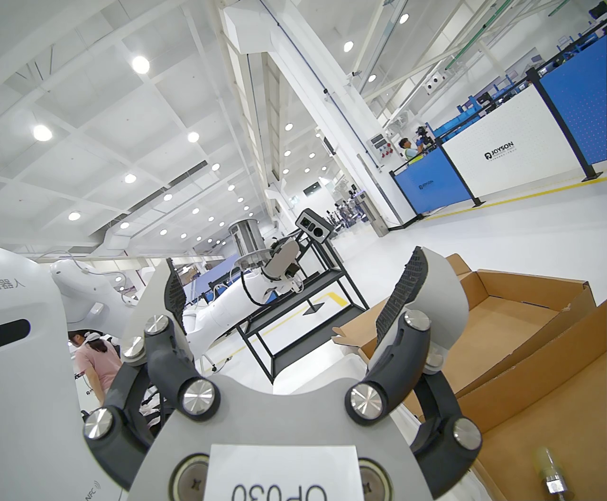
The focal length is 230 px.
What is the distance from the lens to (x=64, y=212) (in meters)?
3.968

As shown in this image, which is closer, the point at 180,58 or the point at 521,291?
the point at 521,291

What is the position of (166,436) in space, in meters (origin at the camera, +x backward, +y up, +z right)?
(-0.054, -0.044, -0.027)

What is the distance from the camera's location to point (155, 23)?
8.511 ft

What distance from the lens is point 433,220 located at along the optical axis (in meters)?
3.509

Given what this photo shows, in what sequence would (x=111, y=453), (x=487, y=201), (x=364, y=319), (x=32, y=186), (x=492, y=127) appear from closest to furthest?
(x=111, y=453) → (x=364, y=319) → (x=492, y=127) → (x=487, y=201) → (x=32, y=186)

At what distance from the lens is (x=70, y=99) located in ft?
8.780

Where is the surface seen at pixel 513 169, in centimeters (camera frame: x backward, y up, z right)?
(-236.3, 91.2, 263.7)

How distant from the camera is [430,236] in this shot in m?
3.025

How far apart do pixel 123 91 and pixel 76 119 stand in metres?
0.698

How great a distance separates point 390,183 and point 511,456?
4.168m

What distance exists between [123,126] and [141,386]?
4472 millimetres

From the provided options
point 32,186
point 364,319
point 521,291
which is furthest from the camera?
point 32,186

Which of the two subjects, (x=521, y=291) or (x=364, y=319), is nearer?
(x=521, y=291)

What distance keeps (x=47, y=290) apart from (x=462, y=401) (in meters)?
0.579

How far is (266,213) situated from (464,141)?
187.89 inches

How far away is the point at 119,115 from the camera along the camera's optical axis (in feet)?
10.551

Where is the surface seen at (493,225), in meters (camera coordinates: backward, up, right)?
(-2.154, 0.235, 2.135)

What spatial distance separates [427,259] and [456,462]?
62 millimetres

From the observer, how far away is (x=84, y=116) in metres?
2.920

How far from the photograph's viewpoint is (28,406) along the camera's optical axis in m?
0.235

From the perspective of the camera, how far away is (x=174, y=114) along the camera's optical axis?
3.729 metres

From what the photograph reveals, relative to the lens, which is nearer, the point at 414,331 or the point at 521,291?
the point at 414,331
